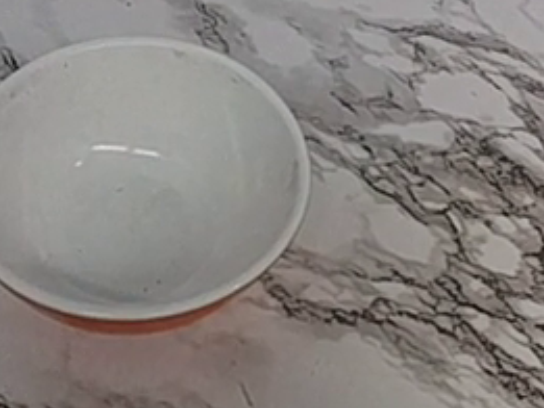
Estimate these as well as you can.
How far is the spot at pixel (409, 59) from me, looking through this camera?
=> 367 mm.
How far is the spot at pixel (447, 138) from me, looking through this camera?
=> 335 mm.
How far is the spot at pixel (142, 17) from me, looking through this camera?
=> 354 mm.
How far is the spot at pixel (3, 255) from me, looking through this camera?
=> 209 mm.
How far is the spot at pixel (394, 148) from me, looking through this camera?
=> 324 mm.
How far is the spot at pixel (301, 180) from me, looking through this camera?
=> 230 mm.
